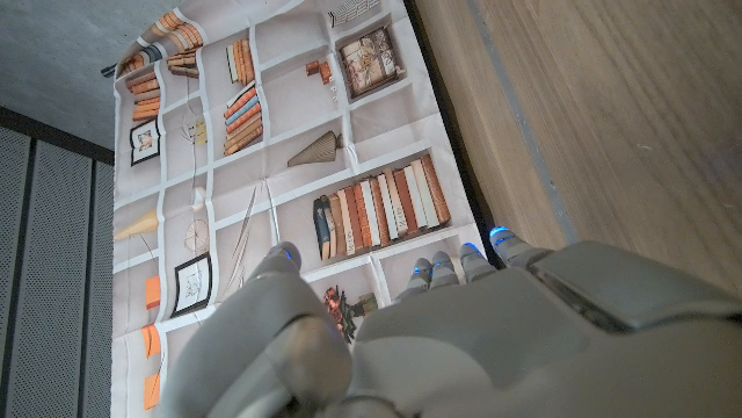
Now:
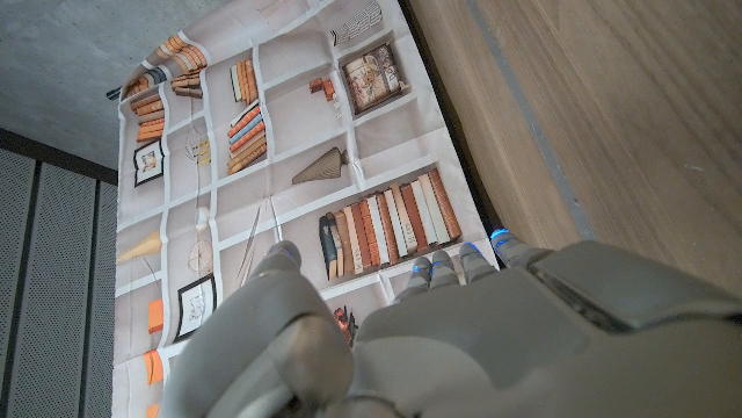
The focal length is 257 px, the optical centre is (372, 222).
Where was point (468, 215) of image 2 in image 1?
[458, 200]
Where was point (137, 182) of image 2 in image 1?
[133, 161]
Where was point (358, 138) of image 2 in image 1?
[354, 122]
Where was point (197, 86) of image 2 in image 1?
[193, 65]
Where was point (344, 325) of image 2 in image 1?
[336, 304]
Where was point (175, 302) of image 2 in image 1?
[172, 279]
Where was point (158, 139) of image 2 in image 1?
[154, 119]
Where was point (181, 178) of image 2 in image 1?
[177, 158]
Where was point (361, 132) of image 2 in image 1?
[356, 117]
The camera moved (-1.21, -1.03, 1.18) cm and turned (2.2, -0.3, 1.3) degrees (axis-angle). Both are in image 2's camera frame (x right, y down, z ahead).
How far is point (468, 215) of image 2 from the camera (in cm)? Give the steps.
Same point in image 1: (458, 200)
Lens distortion: small
With the camera's turn undone = (458, 200) rotated by (-2.2, 0.3, -1.3) degrees = (459, 208)
Parallax in x = 459 - 468 = -9 px, too small to triangulate
Depth ≈ 44.2 cm
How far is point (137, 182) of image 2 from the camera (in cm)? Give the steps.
Same point in image 1: (133, 161)
Lens distortion: small
With the camera's turn undone = (133, 161) rotated by (-2.2, 0.3, -1.3) degrees = (136, 177)
Parallax in y = 177 - 182 = -5 px, too small to triangulate
Depth ≈ 68.0 cm
